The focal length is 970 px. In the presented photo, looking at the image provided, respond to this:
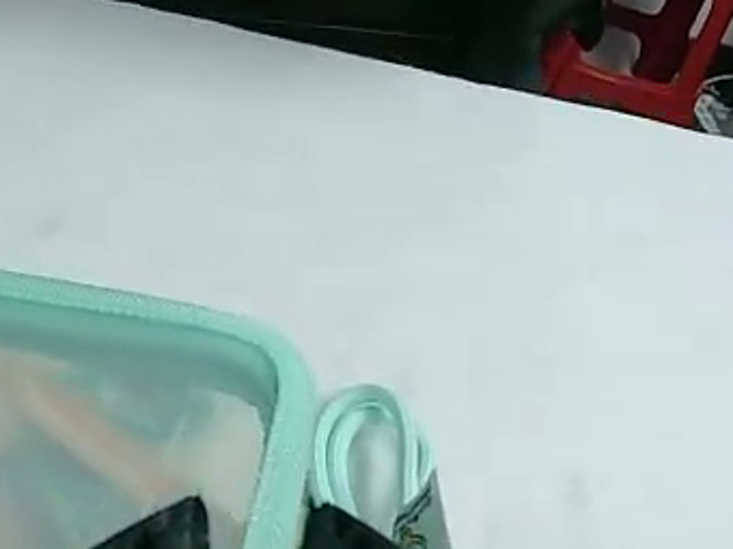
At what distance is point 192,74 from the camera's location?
43.0 centimetres

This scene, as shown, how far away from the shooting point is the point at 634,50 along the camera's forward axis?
1.785 m

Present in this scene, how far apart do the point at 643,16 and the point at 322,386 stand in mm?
1581

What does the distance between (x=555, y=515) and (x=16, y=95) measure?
0.259 metres

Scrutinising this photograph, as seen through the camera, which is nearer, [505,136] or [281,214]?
[281,214]

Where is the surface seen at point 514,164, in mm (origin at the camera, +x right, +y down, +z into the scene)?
(64, -48, 445)

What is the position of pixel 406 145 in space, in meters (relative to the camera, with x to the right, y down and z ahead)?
(0.017, -0.056, 0.434)

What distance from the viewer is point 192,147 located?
0.390 metres

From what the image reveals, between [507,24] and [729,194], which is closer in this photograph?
[729,194]

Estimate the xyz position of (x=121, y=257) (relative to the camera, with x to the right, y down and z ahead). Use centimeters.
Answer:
(-8.4, -0.6, 33.2)

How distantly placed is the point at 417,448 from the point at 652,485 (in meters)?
0.081

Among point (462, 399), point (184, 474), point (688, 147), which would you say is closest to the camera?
point (184, 474)

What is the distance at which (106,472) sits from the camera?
0.260m

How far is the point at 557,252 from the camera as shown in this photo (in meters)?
0.403

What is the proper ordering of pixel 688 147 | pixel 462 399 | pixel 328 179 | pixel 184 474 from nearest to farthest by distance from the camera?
pixel 184 474, pixel 462 399, pixel 328 179, pixel 688 147

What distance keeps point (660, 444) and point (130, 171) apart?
0.214 m

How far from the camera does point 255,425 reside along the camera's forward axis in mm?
285

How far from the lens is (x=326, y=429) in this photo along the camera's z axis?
29.1cm

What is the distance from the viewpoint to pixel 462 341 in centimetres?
34.7

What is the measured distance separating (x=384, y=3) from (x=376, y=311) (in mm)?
290

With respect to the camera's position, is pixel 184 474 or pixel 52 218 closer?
pixel 184 474

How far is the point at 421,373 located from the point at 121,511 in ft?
0.389

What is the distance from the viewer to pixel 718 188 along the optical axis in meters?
0.475
